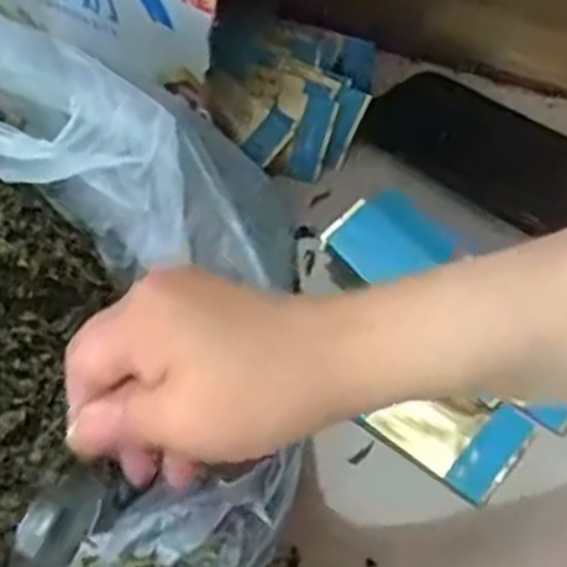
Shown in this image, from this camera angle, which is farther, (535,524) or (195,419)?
(535,524)

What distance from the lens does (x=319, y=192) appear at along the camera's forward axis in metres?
0.58

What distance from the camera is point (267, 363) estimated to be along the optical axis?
292 millimetres

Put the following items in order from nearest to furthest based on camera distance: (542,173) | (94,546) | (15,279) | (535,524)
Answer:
(94,546) < (15,279) < (535,524) < (542,173)

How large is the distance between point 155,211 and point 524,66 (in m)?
0.33

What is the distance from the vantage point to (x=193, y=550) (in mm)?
338

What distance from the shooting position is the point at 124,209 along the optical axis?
409 mm

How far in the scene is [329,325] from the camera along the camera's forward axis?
29.5cm

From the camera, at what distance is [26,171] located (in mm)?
397

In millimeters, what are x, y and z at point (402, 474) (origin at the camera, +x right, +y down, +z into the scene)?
(58, 94, 451)

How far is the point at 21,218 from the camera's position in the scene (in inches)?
15.66

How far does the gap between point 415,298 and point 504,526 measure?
183mm

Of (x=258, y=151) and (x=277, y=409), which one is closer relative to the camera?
(x=277, y=409)

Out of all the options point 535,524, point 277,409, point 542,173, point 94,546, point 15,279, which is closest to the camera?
point 277,409

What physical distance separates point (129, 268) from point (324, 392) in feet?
0.51

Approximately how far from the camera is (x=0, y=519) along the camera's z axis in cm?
37.6

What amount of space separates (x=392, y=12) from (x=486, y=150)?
0.411 feet

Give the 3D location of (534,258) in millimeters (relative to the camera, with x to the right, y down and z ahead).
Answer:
(84, -9, 304)

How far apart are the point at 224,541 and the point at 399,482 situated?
5.29 inches

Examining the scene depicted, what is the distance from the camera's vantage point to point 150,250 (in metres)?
0.41

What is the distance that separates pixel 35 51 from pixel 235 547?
233 millimetres

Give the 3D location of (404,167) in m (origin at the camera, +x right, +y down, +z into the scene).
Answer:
(0.080, -0.077, 0.587)

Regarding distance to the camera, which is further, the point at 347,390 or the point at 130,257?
the point at 130,257
